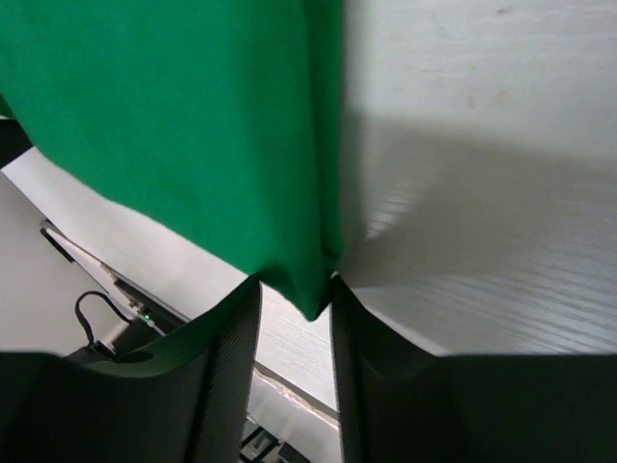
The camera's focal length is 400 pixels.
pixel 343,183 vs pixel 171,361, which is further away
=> pixel 343,183
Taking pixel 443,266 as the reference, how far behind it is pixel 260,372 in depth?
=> ~285 mm
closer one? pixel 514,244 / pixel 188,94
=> pixel 514,244
